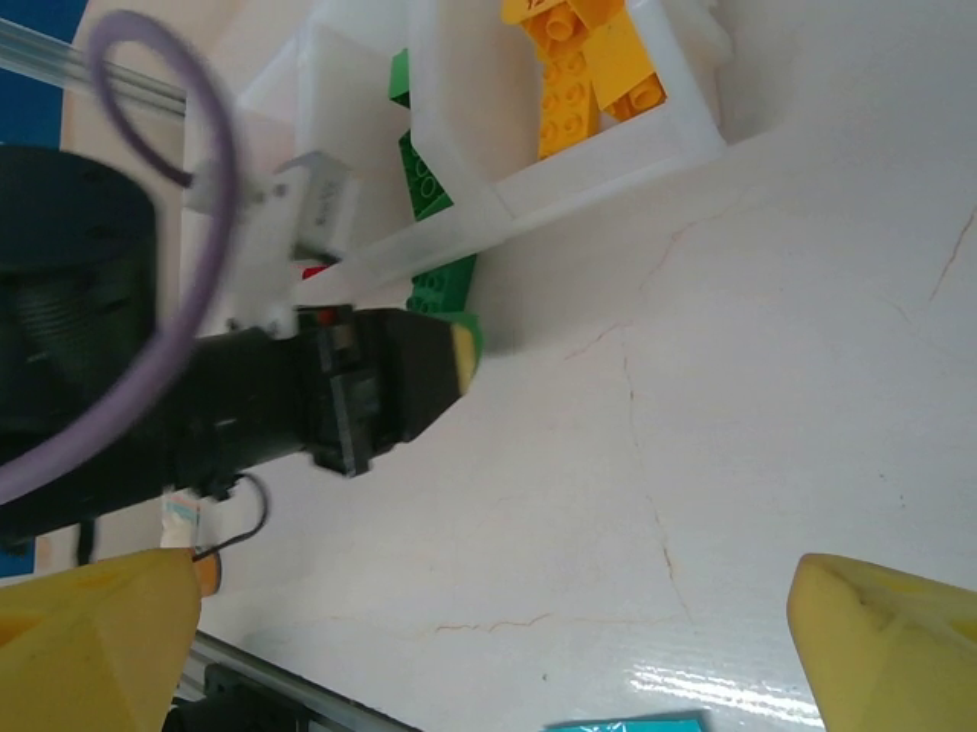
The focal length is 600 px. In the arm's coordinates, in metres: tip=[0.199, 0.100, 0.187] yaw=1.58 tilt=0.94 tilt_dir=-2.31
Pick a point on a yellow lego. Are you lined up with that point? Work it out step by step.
Yellow lego: pixel (571, 115)
Spot straight below the gripper: (835, 498)
Offset right in the picture ~ -0.106 m
Offset up in the picture ~ 0.183 m
Picture right, in the arm's axes = (cos(yaw), sin(yaw)) = (cos(1.58), sin(1.58)) = (-0.009, 1.000)
Picture up, in the arm's axes = (-sin(yaw), cos(yaw)) = (-1.000, -0.009)
Move = offset right * picture right + offset up * picture up = -0.106 * (-0.009, 1.000) + 0.183 * (-1.000, -0.009) = (-0.182, -0.108) m
Goal = tip + move = (0.199, 0.100) + (-0.182, -0.108) = (0.017, -0.008) m
Distance to move = sqrt((-0.182)**2 + (-0.108)**2) = 0.212 m
Lined up (within 0.02 m)? 0.212 >= 0.02, so no
